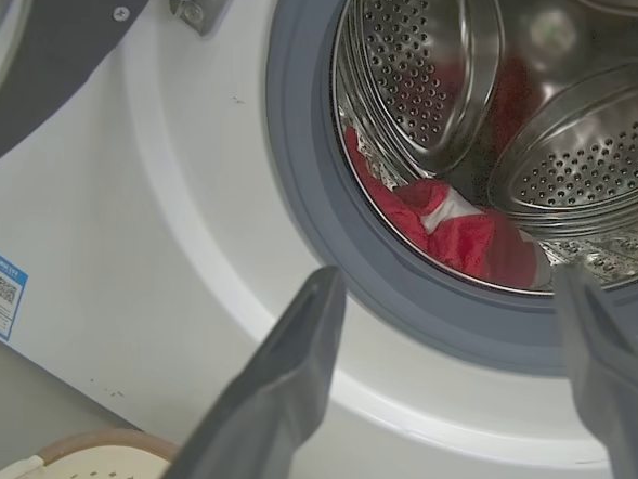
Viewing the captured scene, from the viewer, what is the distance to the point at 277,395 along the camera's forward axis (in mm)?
86

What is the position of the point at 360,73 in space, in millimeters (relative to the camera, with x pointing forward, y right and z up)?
(721, 54, 220)

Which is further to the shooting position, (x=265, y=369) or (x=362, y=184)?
(x=362, y=184)

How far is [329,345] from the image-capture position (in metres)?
0.100

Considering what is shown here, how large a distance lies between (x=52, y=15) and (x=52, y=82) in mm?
40

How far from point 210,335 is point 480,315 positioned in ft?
0.685

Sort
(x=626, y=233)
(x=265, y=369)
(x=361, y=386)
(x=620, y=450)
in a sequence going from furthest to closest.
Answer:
(x=626, y=233) → (x=361, y=386) → (x=265, y=369) → (x=620, y=450)

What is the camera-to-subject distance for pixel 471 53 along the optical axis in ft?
2.093

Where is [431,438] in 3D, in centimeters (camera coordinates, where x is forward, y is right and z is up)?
(42.0, 8.8, -16.1)

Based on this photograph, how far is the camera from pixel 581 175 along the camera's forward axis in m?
0.661

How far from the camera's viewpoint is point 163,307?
447 mm

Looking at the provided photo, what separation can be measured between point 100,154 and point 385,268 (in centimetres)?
19.9

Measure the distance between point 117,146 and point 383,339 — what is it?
0.221 meters

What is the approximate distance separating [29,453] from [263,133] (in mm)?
381

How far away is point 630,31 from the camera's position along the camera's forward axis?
55.0cm

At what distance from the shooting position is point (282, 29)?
315mm

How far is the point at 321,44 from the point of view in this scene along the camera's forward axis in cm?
31.6

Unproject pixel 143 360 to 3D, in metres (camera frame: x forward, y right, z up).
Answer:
(0.495, -0.143, -0.102)

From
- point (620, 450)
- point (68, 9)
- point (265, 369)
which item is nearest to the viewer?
point (620, 450)

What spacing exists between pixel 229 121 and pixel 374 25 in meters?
0.398

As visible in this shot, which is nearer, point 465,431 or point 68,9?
point 68,9

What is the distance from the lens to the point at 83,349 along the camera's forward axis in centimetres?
51.9

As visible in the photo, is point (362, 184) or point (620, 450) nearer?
point (620, 450)
